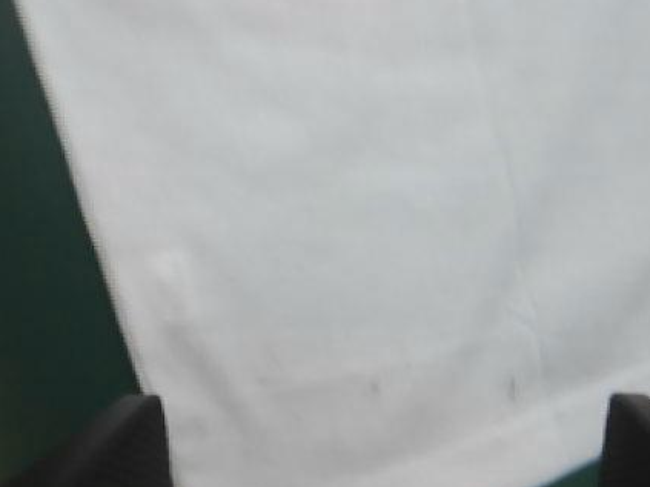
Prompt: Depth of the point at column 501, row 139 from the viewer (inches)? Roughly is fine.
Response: 10 in.

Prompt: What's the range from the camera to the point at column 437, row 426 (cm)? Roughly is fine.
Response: Estimated at 25 cm.

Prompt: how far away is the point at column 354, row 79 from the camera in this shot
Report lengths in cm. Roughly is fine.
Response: It's 24 cm away.

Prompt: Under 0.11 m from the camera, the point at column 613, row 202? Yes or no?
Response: No.

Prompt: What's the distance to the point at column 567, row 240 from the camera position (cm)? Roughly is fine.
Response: The camera is 26 cm from the point at column 567, row 240.

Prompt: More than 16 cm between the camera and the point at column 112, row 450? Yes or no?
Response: No.

